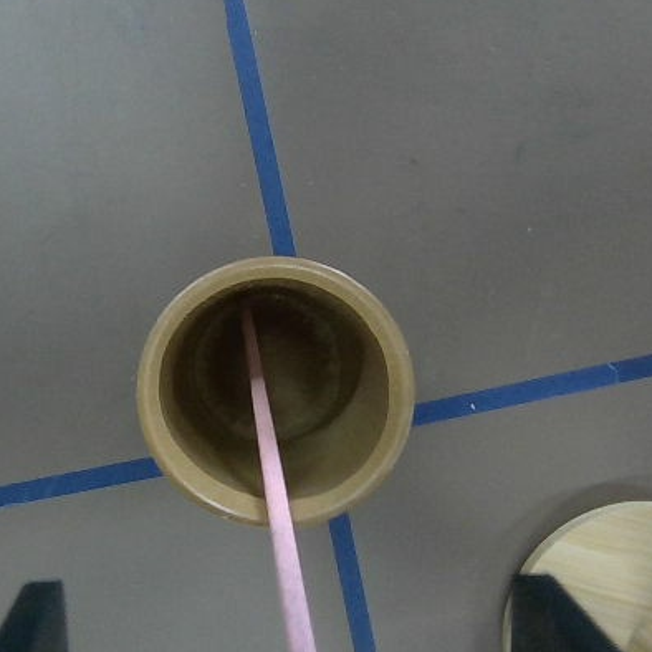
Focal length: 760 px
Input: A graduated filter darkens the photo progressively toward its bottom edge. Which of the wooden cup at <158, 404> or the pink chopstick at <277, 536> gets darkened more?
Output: The pink chopstick
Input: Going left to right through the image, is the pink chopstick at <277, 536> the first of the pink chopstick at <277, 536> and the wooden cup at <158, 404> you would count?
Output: No
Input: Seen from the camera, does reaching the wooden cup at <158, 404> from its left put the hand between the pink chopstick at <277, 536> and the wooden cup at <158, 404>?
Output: No
